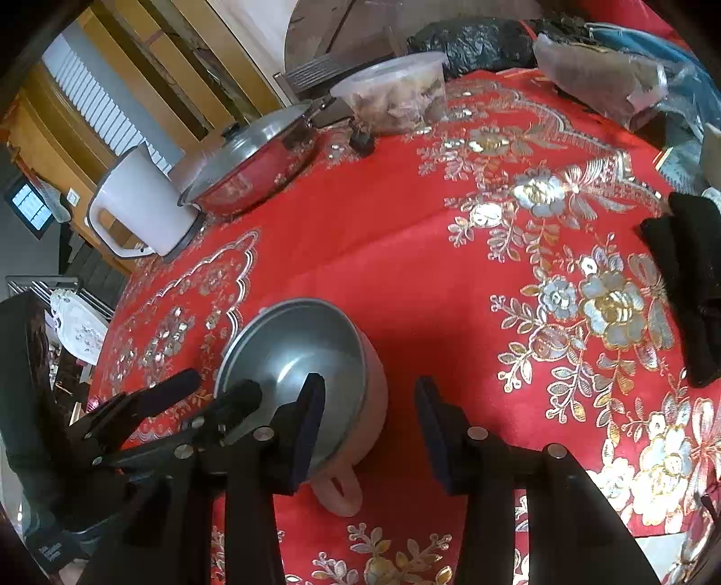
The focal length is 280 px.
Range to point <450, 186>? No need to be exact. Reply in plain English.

Point <450, 186> lies at roughly 9 inches from the camera.

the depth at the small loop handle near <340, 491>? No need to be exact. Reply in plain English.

The image puts the small loop handle near <340, 491> at a depth of 4 inches.

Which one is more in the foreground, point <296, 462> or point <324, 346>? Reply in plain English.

Between point <296, 462> and point <324, 346>, the one more in the foreground is point <296, 462>.

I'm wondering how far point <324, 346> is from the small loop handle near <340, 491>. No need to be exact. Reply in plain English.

The segment joining the small loop handle near <340, 491> and point <324, 346> has a length of 3 inches.

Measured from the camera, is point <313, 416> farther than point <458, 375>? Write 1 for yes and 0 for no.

0

